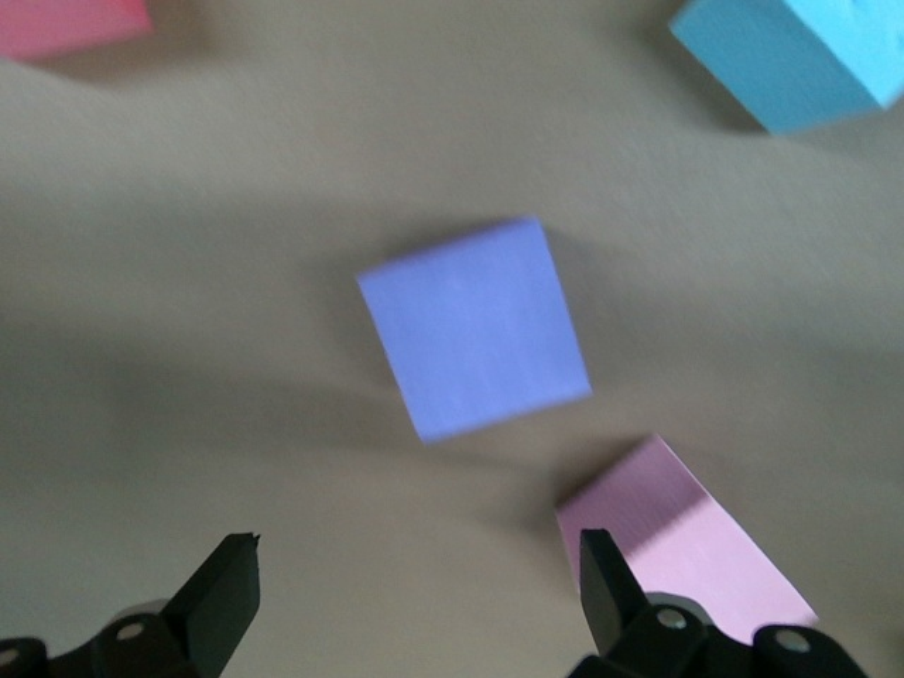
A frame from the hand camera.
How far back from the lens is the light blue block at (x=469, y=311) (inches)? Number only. 6.8
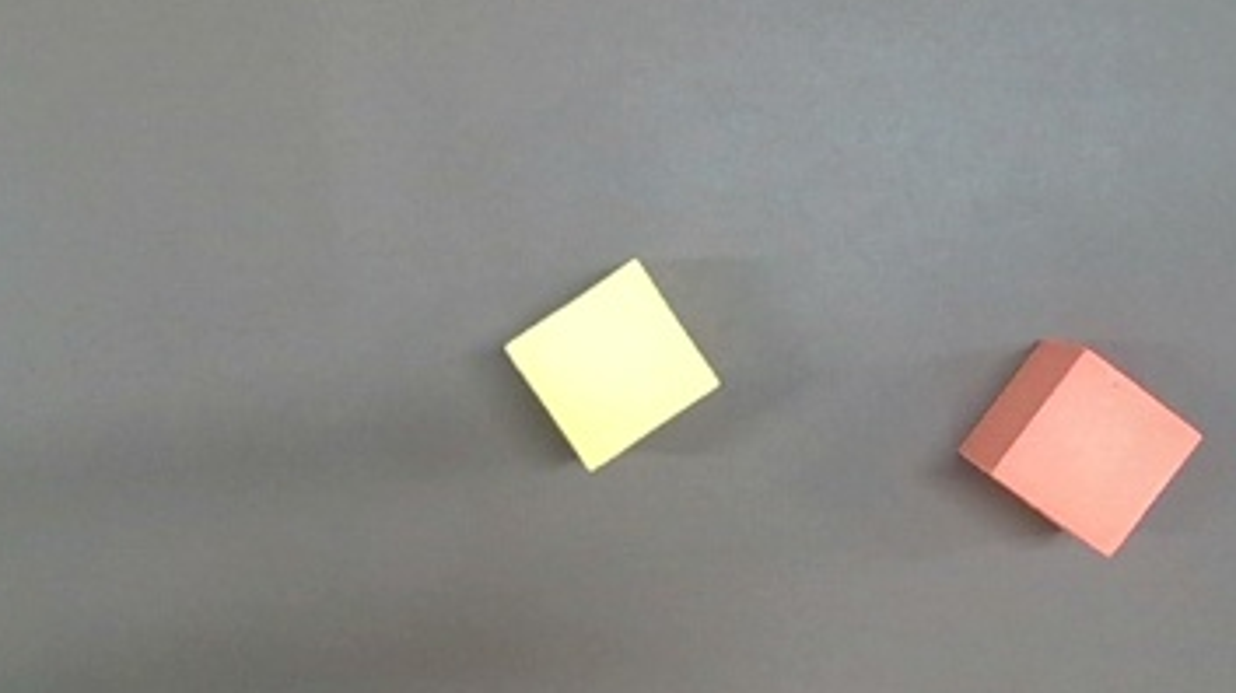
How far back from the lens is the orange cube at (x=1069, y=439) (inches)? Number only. 21.1
